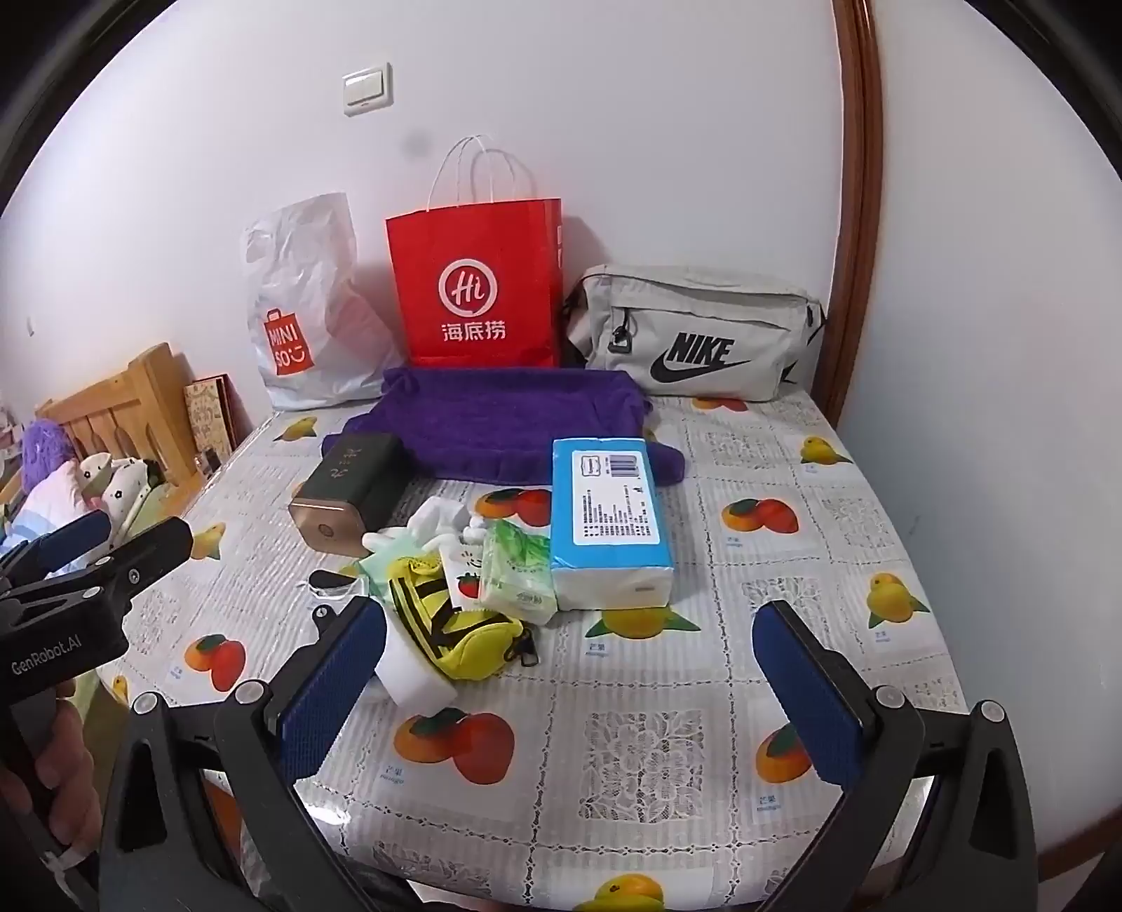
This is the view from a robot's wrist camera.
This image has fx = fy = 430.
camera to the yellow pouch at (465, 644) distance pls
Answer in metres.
About 0.264m from the camera.
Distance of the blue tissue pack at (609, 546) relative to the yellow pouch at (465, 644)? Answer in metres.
Best guess: 0.122m.
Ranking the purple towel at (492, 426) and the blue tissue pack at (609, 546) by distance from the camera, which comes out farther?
Looks like the purple towel.
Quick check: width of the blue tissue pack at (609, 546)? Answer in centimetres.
I'd put it at 8.6cm.
